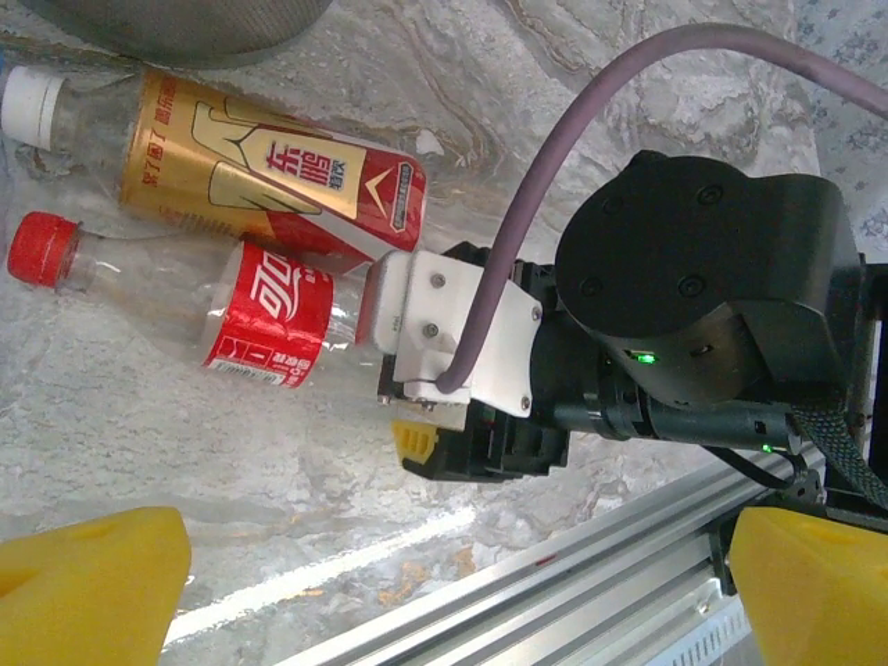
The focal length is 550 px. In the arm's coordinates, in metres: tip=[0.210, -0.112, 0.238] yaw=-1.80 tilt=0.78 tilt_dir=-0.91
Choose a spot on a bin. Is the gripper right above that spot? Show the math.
Bin: pixel (181, 21)
Where the gripper would land: (230, 450)
Offset right in the image: about -0.041 m
Offset up in the image: about 0.202 m
Image right, in the arm's axes = (cos(yaw), sin(yaw)) = (cos(-1.80), sin(-1.80)) = (-0.227, -0.974)
Image up, in the arm's axes = (-sin(yaw), cos(yaw)) = (0.974, -0.227)
Move = offset right * image right + offset up * image up = -0.041 * (-0.227, -0.974) + 0.202 * (0.974, -0.227) = (0.206, -0.006) m
Target = tip + move = (0.210, -0.112) + (0.206, -0.006) = (0.416, -0.118) m
Length of the move = sqrt(0.206^2 + (-0.006)^2) = 0.206 m
Lined up (within 0.02 m)? 0.206 >= 0.02, so no
